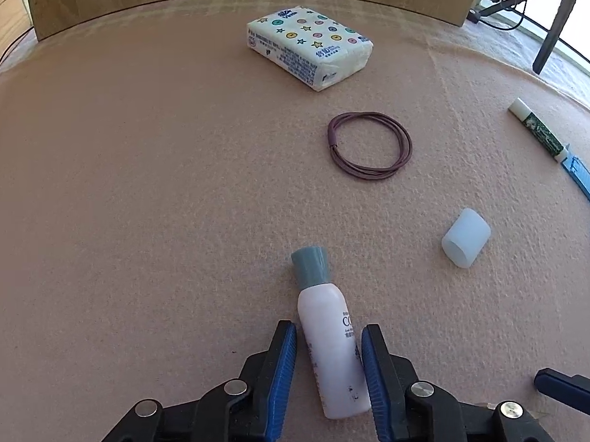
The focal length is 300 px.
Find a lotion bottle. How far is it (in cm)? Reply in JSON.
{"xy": [322, 310], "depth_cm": 12.3}
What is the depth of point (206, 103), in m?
0.166
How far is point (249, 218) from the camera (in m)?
0.147
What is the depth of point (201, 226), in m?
0.141
